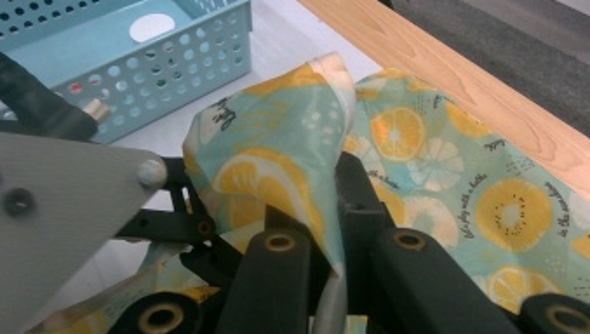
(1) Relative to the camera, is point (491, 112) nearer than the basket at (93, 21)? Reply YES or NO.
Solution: YES
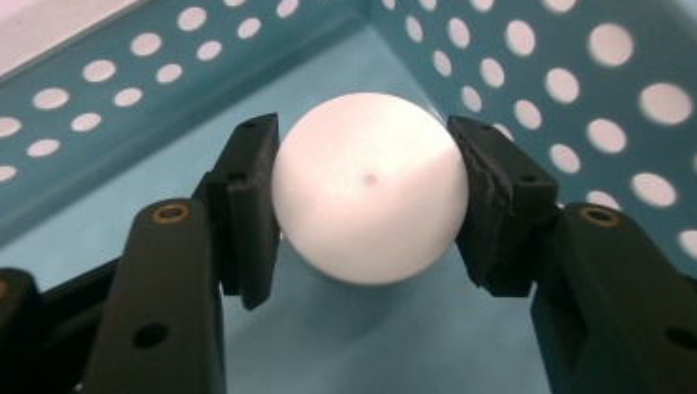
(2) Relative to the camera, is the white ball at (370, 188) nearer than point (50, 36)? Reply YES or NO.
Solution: YES
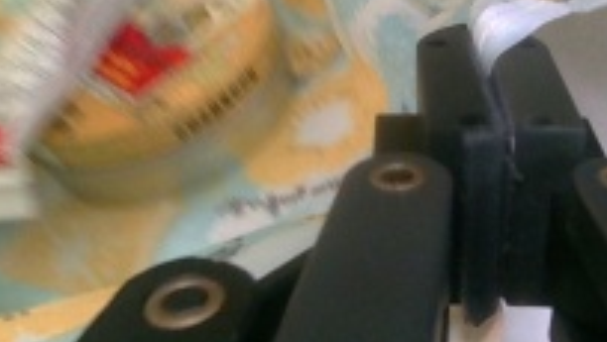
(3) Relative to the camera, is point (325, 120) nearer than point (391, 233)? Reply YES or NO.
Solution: NO
